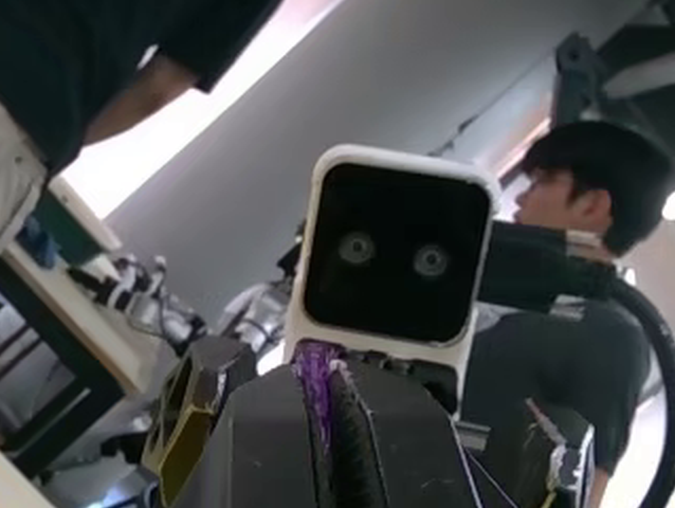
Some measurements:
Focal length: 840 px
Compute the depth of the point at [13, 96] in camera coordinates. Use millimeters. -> approx. 1002 millimeters
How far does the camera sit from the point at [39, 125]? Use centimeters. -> approx. 102.1 centimeters
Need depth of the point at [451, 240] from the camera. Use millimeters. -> approx. 216 millimeters
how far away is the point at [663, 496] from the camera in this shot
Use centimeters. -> approx. 18.6 centimeters
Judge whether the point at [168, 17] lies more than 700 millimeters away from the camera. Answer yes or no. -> yes
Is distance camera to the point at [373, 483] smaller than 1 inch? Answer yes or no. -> no
